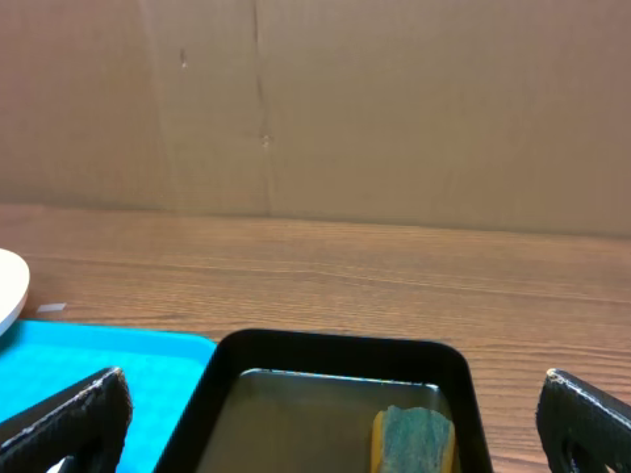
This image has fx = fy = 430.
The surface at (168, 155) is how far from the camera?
644 millimetres.
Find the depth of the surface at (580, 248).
560 millimetres.
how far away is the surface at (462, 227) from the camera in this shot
626 millimetres.
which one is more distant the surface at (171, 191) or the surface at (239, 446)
The surface at (171, 191).
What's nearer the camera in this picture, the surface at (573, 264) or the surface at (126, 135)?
The surface at (573, 264).
